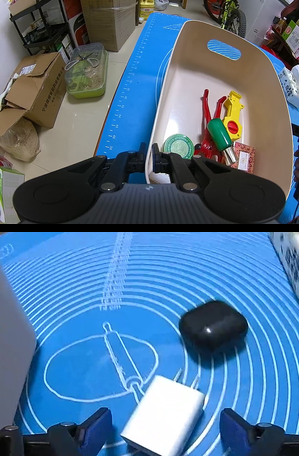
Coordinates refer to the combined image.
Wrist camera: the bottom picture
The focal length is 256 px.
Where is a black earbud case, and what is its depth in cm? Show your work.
Location: (213, 325)
Opposite edges: (184, 339), (239, 312)
Size in pixels = √((239 - 184)² + (339 - 312)²) = 61 px
Actual size ≈ 4.7 cm
Distance from the camera = focal length · actual size / size in pixels = 256 · 4.7 / 61 = 19.7 cm
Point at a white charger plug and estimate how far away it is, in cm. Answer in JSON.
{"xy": [166, 418], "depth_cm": 14.6}
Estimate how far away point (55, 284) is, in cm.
27.1
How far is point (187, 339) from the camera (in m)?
0.192
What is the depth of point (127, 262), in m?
0.280
